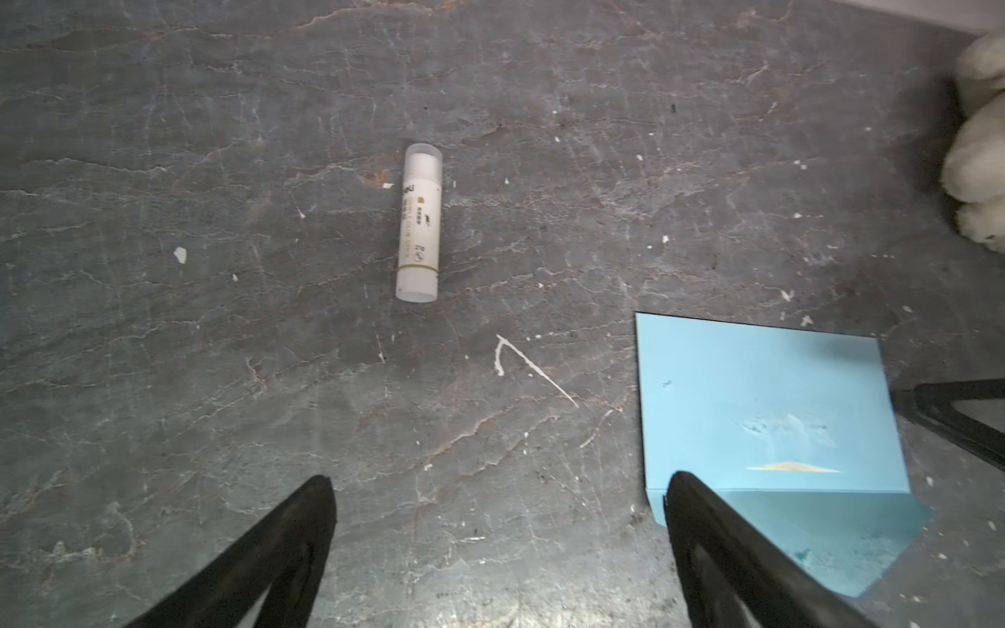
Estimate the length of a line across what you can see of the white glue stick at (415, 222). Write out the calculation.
Actual size ≈ 2.5 cm
Endpoints: (400, 221), (440, 224)
Apparent size = √((440 − 400)² + (224 − 221)²) = 40 px
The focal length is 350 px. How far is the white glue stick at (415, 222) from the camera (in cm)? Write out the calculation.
Distance from the camera = focal length × actual size / apparent size = 350 × 2.5 / 40 = 21.9 cm
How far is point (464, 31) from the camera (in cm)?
29.4
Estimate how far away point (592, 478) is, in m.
0.226
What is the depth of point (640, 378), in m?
0.247
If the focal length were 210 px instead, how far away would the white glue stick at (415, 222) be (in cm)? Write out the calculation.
Distance from the camera = focal length × actual size / apparent size = 210 × 2.5 / 40 = 13.1 cm
